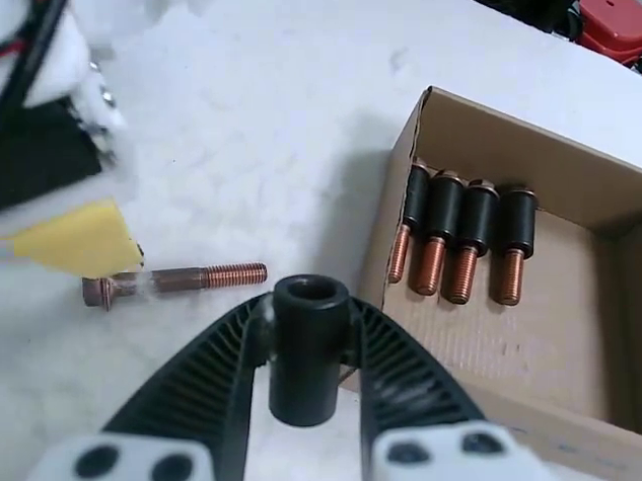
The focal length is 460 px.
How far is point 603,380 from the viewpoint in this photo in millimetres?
231

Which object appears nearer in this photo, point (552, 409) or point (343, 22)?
point (552, 409)

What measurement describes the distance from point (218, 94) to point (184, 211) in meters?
0.082

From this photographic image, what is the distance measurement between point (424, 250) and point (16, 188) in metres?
0.195

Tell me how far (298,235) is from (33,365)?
12.4 centimetres

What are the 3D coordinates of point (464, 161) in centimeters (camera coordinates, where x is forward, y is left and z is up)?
(25.9, -8.1, 4.5)

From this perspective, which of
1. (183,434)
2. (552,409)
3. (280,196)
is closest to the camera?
(183,434)

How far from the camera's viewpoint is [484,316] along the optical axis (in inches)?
9.18

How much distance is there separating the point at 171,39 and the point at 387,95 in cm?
13.7

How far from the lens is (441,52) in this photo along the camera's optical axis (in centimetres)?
33.5

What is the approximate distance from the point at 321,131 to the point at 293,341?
0.173 metres

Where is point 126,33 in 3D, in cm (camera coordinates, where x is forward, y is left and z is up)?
(27.4, 11.5, 12.2)

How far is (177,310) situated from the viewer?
204 millimetres

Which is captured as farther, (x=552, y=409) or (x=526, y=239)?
(x=526, y=239)

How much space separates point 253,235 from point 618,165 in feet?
0.626

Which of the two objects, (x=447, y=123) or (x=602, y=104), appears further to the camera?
(x=602, y=104)

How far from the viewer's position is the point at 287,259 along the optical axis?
22.4 cm

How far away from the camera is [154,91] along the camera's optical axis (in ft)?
0.841

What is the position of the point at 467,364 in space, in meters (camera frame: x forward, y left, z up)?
(0.217, -0.070, -0.059)

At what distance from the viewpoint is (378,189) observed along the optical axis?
0.847 feet

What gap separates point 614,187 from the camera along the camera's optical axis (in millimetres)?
246

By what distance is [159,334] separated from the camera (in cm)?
19.8

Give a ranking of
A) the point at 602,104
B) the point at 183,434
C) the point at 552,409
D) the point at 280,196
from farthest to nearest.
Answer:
1. the point at 602,104
2. the point at 280,196
3. the point at 552,409
4. the point at 183,434
